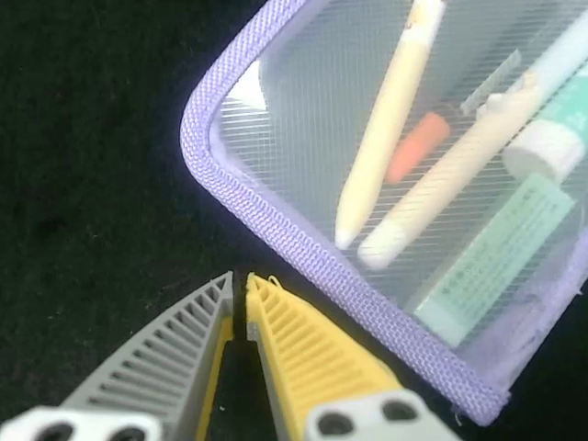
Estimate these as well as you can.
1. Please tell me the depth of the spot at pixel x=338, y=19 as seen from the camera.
It's about 15.5 centimetres away.
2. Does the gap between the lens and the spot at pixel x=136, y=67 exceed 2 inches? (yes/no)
Yes
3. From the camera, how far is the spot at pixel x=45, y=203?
Its depth is about 15.0 centimetres.
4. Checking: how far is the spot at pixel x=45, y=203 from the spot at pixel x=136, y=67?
Best guess: 6.0 centimetres.
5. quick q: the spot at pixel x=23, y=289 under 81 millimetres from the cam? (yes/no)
No
